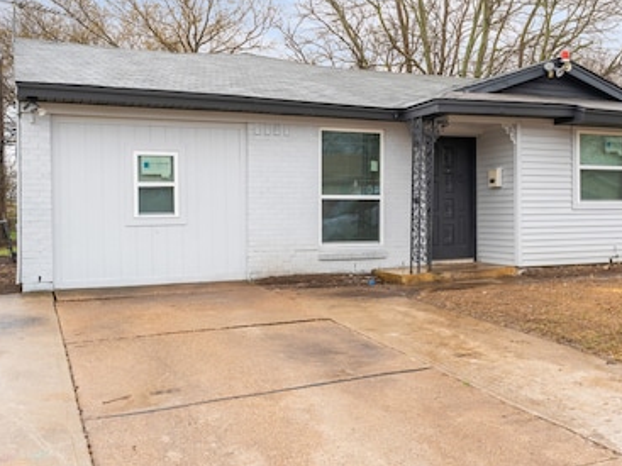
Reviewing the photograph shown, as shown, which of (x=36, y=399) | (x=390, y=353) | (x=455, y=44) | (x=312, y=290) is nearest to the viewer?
(x=36, y=399)

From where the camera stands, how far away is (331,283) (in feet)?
30.2

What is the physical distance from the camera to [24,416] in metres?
3.93

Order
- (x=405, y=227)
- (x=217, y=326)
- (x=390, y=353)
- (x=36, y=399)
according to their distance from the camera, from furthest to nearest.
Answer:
(x=405, y=227) → (x=217, y=326) → (x=390, y=353) → (x=36, y=399)

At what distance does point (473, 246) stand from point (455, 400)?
23.8 ft

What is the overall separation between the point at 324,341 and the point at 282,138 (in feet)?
15.3

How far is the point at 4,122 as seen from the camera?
2501cm

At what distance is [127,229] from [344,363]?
16.8 ft

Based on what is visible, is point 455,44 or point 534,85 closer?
point 534,85

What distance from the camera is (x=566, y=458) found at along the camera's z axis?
3.00m

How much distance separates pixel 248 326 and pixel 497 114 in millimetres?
5201

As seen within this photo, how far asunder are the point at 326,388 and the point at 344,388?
0.12 metres

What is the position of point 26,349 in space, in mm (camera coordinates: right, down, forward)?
(-2318, 964, 5581)

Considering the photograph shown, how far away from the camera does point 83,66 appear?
9533mm

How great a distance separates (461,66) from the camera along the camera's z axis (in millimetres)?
22622

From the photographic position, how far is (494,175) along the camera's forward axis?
10151 mm

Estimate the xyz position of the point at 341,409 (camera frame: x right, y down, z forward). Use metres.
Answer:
(0.19, 1.06, 3.83)

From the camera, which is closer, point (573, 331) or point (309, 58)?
point (573, 331)

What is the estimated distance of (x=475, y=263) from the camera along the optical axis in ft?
35.0

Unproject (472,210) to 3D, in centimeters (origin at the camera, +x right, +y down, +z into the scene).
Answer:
(282, -39, 1084)

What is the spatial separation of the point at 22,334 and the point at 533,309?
5036mm

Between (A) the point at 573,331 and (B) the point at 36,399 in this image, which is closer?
(B) the point at 36,399

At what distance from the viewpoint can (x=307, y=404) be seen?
12.9ft
